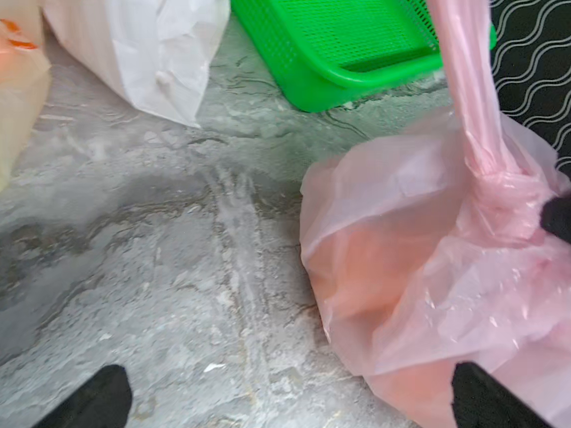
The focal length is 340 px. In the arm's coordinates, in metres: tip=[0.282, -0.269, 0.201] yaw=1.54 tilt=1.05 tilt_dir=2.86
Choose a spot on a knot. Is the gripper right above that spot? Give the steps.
Knot: pixel (504, 199)
Spot straight below the gripper: (196, 397)
Error right in the image ~ 0.118 m
Error up in the image ~ 0.082 m
Image right, in the arm's axes = (cos(yaw), sin(yaw)) = (cos(1.54), sin(1.54)) = (0.031, 1.000)
Image up, in the arm's axes = (-sin(yaw), cos(yaw)) = (-1.000, 0.031)
Move = error right * image right + error up * image up = 0.118 * (0.031, 1.000) + 0.082 * (-1.000, 0.031) = (-0.078, 0.121) m
Goal = tip + move = (0.282, -0.269) + (-0.078, 0.121) = (0.204, -0.148) m
Distance to move = sqrt((-0.078)**2 + 0.121**2) = 0.144 m
Lined up (within 0.02 m)? 0.144 >= 0.02, so no
